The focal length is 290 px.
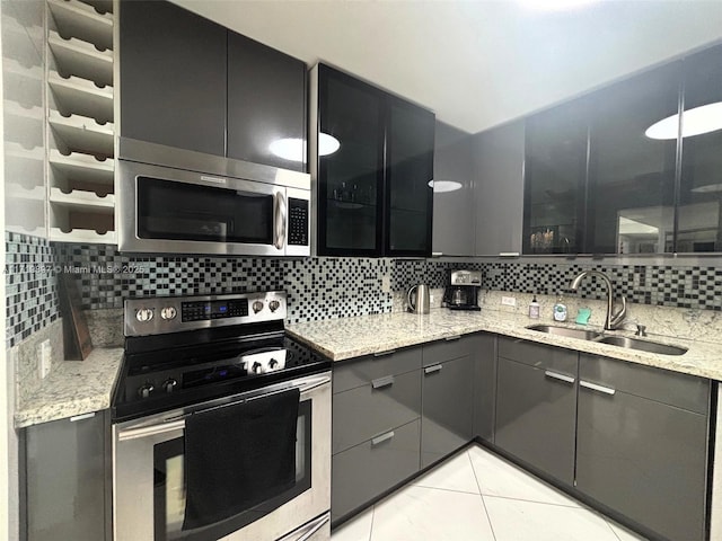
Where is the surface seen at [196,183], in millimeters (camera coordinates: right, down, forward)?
(-623, -332, 1112)

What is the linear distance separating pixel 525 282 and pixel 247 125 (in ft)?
7.10

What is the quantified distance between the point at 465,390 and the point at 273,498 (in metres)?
1.22

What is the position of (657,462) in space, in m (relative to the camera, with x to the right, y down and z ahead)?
(1.24, 0.81, 1.23)

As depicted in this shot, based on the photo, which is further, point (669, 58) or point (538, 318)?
point (538, 318)

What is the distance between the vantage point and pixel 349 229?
158 centimetres

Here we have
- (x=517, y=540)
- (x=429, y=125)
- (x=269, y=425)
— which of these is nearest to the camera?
(x=269, y=425)

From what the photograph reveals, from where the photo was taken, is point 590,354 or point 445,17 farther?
point 590,354

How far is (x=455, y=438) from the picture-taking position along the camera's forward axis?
177cm

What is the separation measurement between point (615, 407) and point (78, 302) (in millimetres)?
2361

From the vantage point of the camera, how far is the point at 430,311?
2.30m

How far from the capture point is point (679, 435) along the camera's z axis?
3.84ft

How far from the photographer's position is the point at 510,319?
6.77 feet

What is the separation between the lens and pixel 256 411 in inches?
39.7

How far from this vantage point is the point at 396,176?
1764 mm

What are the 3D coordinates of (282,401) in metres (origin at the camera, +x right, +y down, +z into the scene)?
(-0.28, 0.48, 1.06)

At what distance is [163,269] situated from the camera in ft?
4.47

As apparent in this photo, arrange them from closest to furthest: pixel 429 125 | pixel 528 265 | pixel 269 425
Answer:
pixel 269 425 → pixel 429 125 → pixel 528 265

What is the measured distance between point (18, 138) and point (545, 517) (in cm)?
247

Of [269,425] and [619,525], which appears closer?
[269,425]

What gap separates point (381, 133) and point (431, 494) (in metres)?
2.00

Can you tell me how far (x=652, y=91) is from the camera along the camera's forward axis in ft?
4.65

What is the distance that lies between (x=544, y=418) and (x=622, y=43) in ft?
5.92
